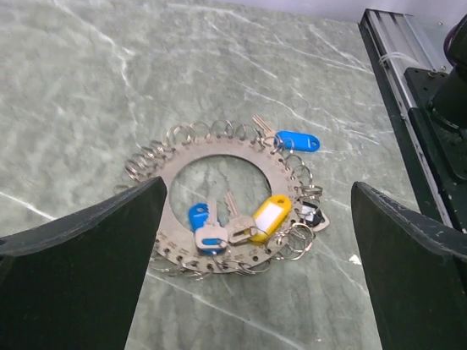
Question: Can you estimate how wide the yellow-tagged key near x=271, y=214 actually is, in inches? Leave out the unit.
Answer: 0.9

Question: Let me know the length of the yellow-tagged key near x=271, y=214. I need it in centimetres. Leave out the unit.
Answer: 4.8

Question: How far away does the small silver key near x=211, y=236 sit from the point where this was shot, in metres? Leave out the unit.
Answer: 0.255

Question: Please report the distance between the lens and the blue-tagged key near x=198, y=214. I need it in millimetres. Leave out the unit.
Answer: 270

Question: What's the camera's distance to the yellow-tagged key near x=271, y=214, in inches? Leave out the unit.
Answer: 10.6

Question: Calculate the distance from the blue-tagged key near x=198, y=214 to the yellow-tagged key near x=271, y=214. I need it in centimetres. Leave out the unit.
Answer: 6.0

